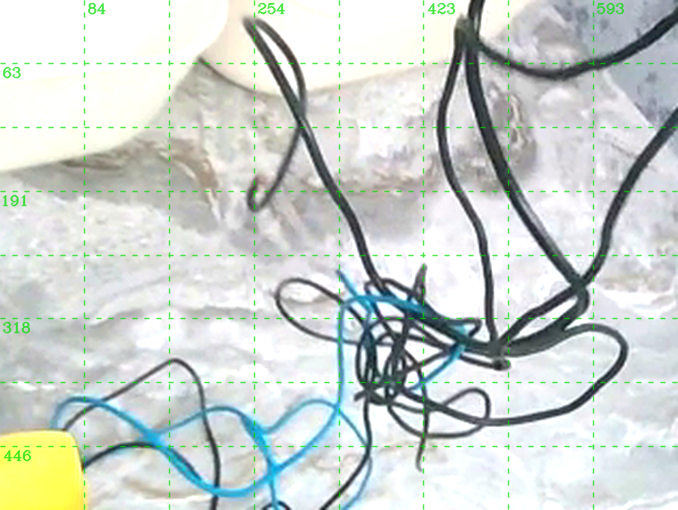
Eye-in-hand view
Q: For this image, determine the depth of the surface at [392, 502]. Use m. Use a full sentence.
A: The camera's distance to the surface at [392, 502] comes out to 0.353 m.
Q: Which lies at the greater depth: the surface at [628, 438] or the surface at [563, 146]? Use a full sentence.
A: Out of the surface at [628, 438] and the surface at [563, 146], the one further from the camera is the surface at [563, 146].
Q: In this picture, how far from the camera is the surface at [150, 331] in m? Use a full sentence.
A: The distance between the lens and the surface at [150, 331] is 0.339 m.
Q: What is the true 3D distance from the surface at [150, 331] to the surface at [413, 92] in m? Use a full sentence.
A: The distance from the surface at [150, 331] to the surface at [413, 92] is 0.241 m.
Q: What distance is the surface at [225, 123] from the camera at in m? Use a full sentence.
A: Relative to the camera, the surface at [225, 123] sits at a depth of 0.416 m.
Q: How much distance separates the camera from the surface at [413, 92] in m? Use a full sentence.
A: The camera's distance to the surface at [413, 92] comes out to 0.505 m.
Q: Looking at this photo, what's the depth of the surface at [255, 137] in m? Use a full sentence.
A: In this image, the depth of the surface at [255, 137] is roughly 0.421 m.
